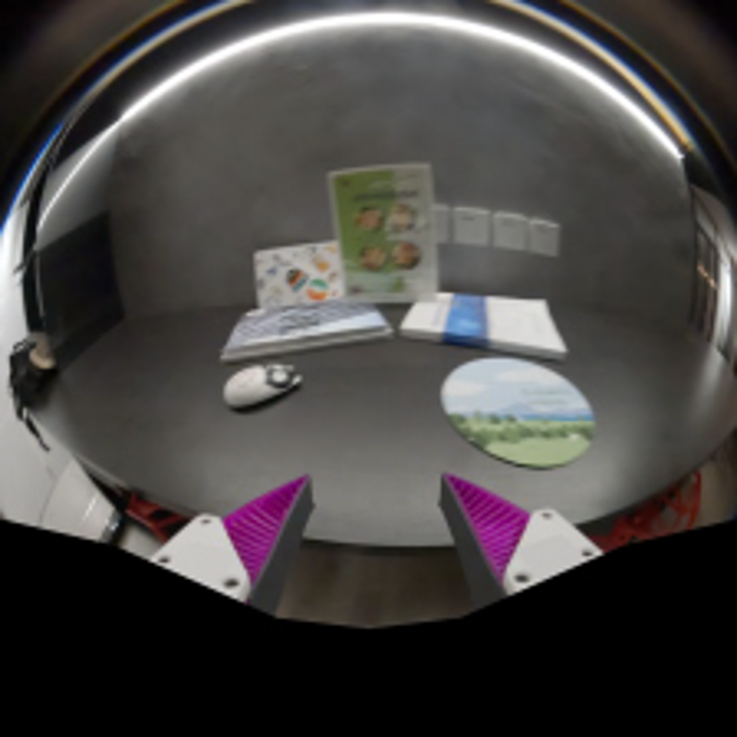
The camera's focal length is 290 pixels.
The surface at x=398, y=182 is 28.6cm above the work surface.
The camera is 21.9cm above the work surface.
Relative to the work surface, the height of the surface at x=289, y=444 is 0.0cm.
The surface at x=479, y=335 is 2.2cm above the work surface.
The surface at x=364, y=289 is 4.6cm above the work surface.
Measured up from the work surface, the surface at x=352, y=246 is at 14.6cm.
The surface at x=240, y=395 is 2.1cm above the work surface.
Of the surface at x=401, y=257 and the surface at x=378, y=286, the surface at x=378, y=286 is lower.
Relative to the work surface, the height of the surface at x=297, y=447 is 0.0cm.
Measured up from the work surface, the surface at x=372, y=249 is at 13.8cm.
